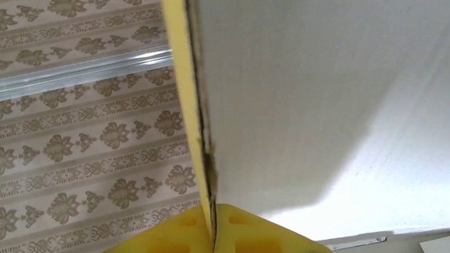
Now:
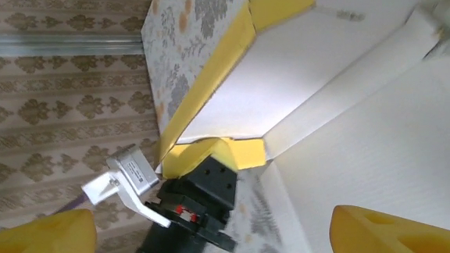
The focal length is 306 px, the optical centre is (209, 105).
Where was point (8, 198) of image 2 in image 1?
[99, 227]
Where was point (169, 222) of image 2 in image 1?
out of view
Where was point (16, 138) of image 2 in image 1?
[100, 164]
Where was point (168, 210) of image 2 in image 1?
out of view
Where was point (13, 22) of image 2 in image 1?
[83, 48]
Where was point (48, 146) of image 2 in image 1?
[130, 170]
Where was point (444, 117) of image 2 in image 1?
out of view
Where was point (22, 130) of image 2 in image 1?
[105, 155]
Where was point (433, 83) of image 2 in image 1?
out of view
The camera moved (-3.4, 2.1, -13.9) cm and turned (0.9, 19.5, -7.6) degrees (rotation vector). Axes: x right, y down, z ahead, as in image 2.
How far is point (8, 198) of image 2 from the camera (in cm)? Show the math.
Same point in image 1: (99, 227)
Lens distortion: small
Without the rotation = (99, 227) rotated by (-0.9, -19.5, 7.6) degrees = (-64, 234)
Disparity in x = -64 - 8 = -72 px
Pixels from centre = -64 - 209 = -273 px
Depth = (focal length · move right - pixels from centre · move ahead) / disparity = (306 · (-3.4) - (-273) · (-13.9)) / (-72) = (-1040.4 - 3794.7) / (-72) = -4835.1 / (-72) = 67.2 cm
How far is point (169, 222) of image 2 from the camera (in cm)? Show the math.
Same point in image 1: out of view, so can't triangulate
Estimated depth ≈ 27.3 cm
